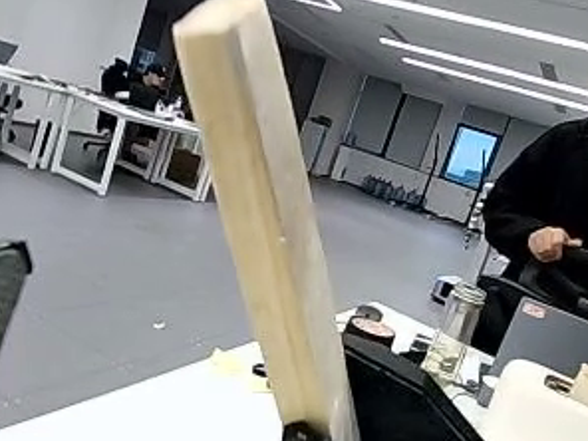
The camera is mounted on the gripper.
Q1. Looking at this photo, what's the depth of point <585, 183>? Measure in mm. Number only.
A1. 1286

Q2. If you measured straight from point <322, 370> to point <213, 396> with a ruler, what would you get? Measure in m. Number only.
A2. 0.69

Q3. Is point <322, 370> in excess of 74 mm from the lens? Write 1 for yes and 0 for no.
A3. 1

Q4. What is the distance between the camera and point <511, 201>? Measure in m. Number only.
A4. 1.40

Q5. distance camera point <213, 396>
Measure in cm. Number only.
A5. 80

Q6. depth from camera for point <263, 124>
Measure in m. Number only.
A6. 0.13

